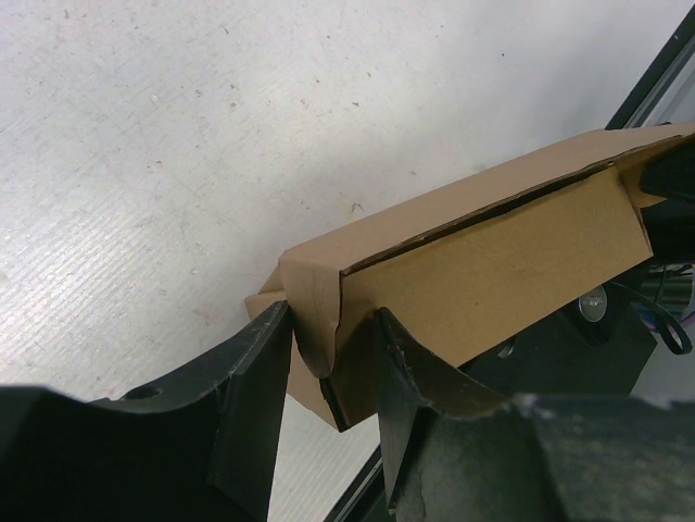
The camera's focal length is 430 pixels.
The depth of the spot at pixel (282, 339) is 12.8cm.
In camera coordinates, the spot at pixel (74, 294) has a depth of 19.2cm.
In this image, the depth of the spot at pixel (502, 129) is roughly 29.5cm.
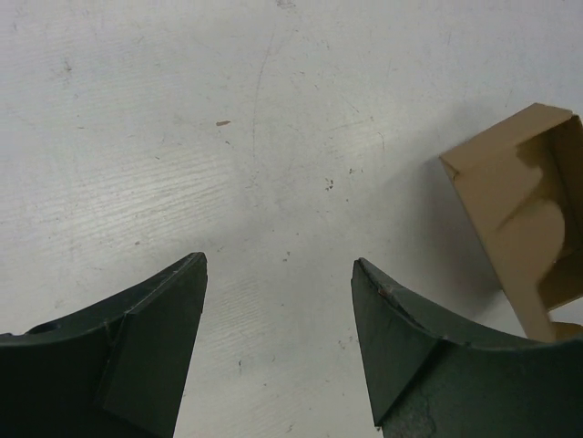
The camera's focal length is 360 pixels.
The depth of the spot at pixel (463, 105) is 38.6cm.
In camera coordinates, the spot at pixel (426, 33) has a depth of 37.4cm.
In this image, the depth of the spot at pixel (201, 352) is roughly 30.2cm.
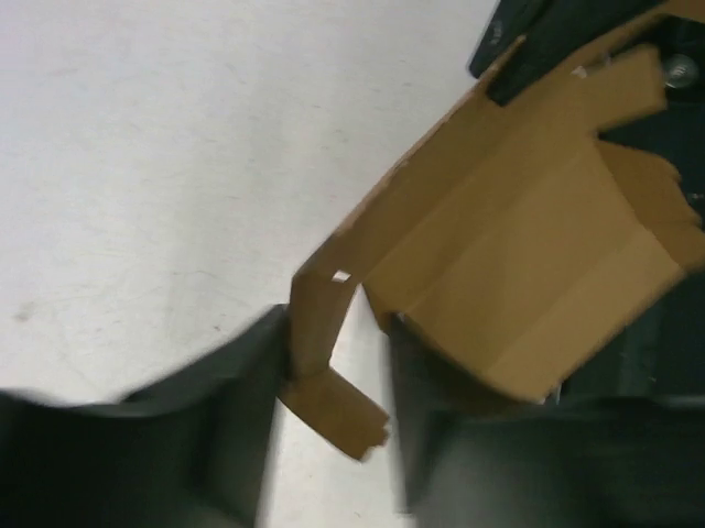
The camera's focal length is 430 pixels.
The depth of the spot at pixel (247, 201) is 36.6cm.
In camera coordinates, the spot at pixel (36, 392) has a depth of 35.8cm.
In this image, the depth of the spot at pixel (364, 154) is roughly 36.7cm.
